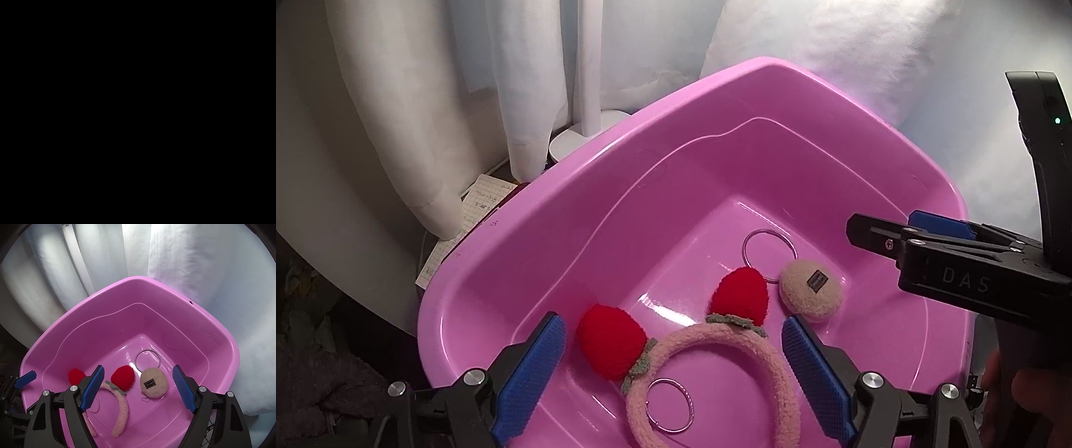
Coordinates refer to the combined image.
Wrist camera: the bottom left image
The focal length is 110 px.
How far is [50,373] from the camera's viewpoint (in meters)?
0.190

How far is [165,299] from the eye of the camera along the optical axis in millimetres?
175

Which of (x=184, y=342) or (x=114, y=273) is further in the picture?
(x=114, y=273)

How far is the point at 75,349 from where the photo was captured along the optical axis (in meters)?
0.216

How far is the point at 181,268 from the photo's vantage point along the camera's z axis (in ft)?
0.366

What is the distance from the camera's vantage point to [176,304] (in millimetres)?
164

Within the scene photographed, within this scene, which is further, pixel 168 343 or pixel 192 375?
pixel 168 343

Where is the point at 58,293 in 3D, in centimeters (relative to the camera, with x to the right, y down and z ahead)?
(-25.1, -15.0, 23.5)

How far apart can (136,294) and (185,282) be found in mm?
119

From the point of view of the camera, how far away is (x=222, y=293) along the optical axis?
130 millimetres

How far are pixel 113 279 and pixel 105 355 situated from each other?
266 millimetres

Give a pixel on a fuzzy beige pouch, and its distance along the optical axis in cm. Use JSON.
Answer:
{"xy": [154, 383], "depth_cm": 22.5}

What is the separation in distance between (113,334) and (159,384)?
171 mm

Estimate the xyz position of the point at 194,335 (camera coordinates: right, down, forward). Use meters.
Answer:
(0.097, -0.010, 0.164)

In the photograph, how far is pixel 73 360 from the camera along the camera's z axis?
0.756 ft

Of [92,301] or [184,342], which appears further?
[184,342]

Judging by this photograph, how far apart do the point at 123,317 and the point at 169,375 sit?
0.194 m

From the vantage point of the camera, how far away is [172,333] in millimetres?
216
